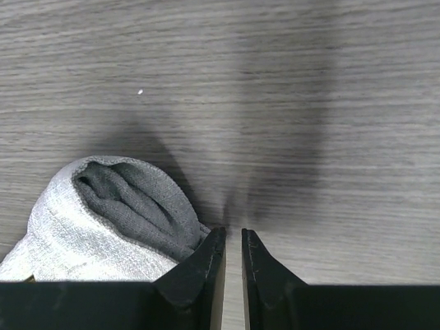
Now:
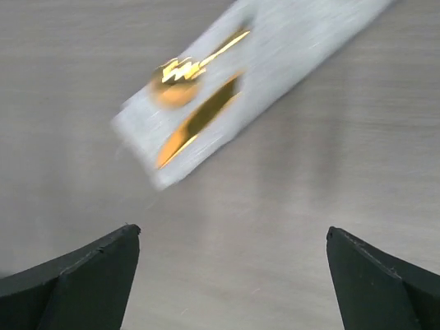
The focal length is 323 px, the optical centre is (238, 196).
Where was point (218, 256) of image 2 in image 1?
out of view
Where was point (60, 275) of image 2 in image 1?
on the gripper
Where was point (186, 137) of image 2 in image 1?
out of view
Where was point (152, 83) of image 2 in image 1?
out of view
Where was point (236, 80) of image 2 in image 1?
hidden
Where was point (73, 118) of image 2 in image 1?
out of view
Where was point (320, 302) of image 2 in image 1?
out of view
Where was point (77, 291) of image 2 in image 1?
on the gripper
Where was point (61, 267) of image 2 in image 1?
on the gripper
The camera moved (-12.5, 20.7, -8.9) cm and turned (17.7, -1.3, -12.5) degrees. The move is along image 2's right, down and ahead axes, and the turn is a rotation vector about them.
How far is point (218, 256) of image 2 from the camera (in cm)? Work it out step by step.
Same point in image 1: out of view, so can't triangulate
Depth by eye: about 33.1 cm
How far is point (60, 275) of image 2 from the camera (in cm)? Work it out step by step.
Same point in image 1: it moves with the camera, so can't triangulate
Depth by eye: about 8.6 cm
